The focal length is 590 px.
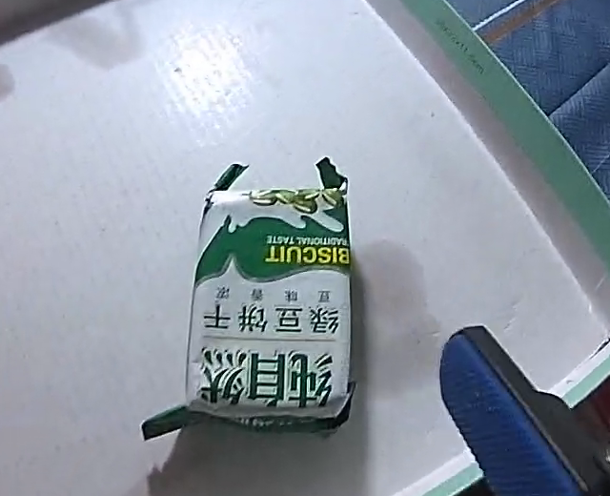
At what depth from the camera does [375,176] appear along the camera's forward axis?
0.642 feet

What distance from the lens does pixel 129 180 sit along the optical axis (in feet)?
0.616

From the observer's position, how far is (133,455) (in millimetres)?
157

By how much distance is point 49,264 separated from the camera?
0.174 metres

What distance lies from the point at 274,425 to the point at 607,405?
113 mm

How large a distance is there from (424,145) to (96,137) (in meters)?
0.116

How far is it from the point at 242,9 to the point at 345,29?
42 mm

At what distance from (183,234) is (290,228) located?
0.142 feet

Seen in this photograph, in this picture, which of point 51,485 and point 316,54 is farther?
point 316,54

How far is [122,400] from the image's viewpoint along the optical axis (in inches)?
6.38

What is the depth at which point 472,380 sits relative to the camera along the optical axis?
0.334 ft

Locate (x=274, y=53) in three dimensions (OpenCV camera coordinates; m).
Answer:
(-0.011, -0.073, 0.212)

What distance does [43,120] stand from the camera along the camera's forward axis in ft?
0.636

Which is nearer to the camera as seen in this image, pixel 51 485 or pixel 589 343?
pixel 51 485

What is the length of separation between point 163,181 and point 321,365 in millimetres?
84

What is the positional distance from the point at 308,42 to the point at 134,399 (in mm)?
143

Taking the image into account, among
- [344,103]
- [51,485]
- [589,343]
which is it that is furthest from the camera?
[344,103]

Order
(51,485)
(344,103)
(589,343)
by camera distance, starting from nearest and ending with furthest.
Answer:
(51,485)
(589,343)
(344,103)

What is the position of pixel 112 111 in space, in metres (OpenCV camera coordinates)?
(-0.068, -0.048, 0.197)

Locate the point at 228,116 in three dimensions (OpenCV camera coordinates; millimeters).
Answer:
(-27, -46, 200)

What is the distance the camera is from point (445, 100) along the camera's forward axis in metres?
0.209

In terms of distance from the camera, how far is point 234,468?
0.521 ft

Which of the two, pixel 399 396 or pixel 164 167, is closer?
pixel 399 396
